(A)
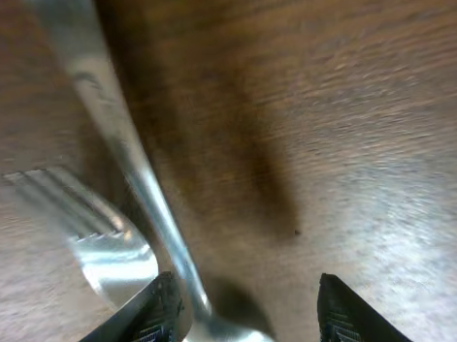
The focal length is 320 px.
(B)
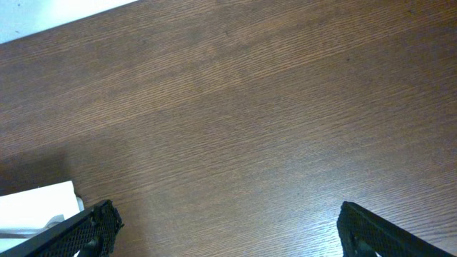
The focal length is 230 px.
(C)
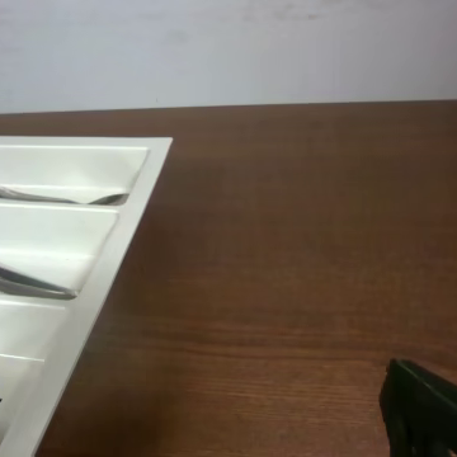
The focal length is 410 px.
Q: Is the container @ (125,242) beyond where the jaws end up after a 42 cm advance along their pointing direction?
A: No.
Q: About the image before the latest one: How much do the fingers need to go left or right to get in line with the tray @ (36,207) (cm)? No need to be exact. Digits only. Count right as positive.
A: -22
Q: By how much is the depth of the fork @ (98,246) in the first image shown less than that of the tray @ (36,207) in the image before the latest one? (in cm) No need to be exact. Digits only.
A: 15
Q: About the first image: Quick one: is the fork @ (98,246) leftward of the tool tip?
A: Yes.
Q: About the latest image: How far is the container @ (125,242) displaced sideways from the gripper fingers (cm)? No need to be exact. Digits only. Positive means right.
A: -4
